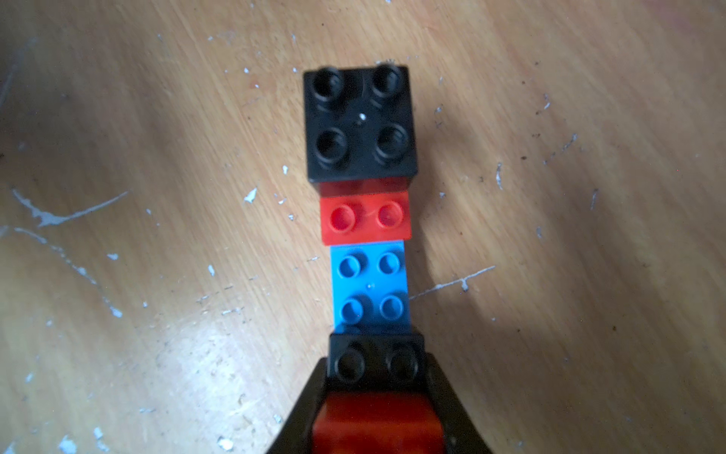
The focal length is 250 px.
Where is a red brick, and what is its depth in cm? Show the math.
Position in the image: (377, 425)
Opposite edges: (314, 422), (440, 422)
Size in pixels = 440 - 314 = 126 px
True size: about 3.2 cm
Distance from the camera = focal length * true size / size in pixels = 250 * 3.2 / 126 = 6.3 cm
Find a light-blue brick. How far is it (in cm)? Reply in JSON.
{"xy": [369, 286], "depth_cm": 8.9}
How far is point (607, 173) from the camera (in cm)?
13.5
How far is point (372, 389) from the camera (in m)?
0.074
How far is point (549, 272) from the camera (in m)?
0.128
